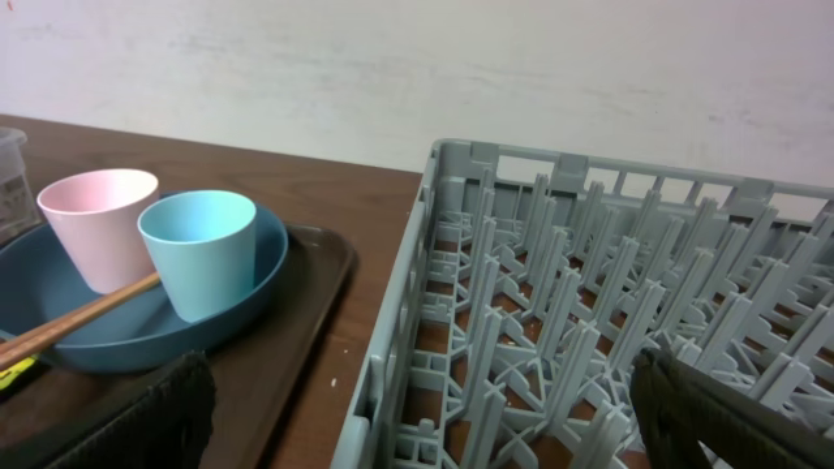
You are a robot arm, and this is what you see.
From the tips of the fingers, how far is it to the brown tray at <258, 362> (cm)? Digits only. -> 24.1
How much approach distance remains between the fingertips and the chopstick at <30, 343> (cm)? Digits only. -> 10.7
What's the straight-line gap from fingertip to the pink cup at <102, 236> (cm)? Digits only. -> 30.1
lateral delta fingertips to the chopstick at <30, 343>
(in cm) Digits only. Positive means right. -> -20.6
